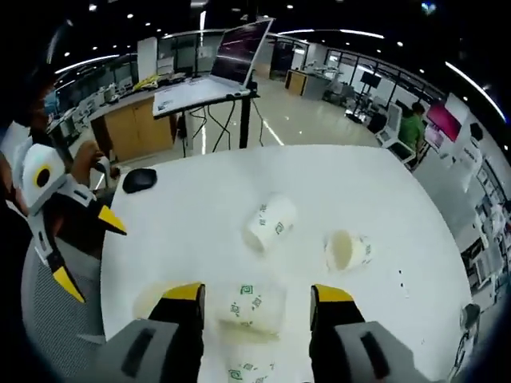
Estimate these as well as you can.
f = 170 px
1. Where would the paper cup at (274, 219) be in the camera's coordinate system (x right, y down, z forward)? Give x, y, z in metres.
(0.026, 0.023, 0.251)
2. in camera coordinates (x right, y down, z forward), what is the position of the dark computer mouse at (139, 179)? use metres.
(-0.281, -0.058, 0.328)
